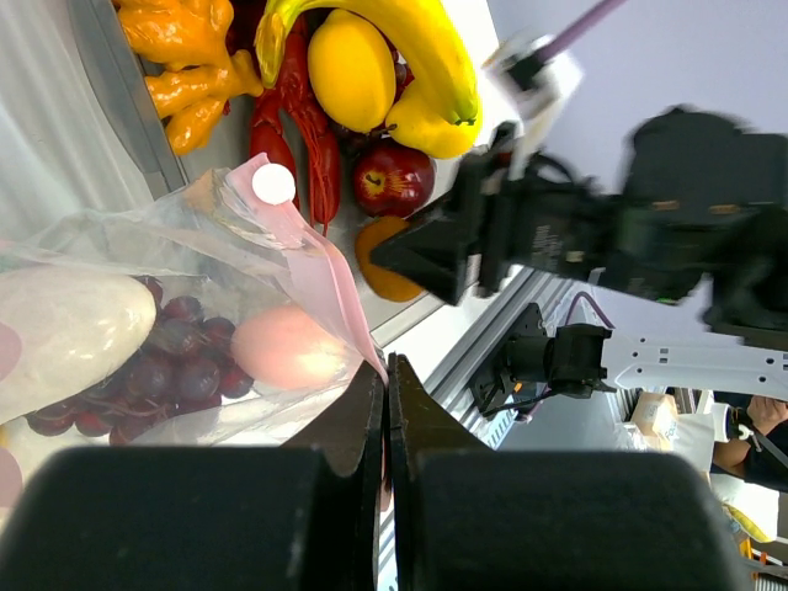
Input: Could you tell me whether the lemon at (351, 64) would fit into a gap 50 mm wide? Return a boolean.
Output: false
Input: When you look at this picture and think about how far things are from the camera, which would you say is nearer, the lemon at (351, 64) or the red apple at (392, 172)?
Output: lemon
Input: For this image, determine the depth of the banana. (Unit: mm)
Output: 332
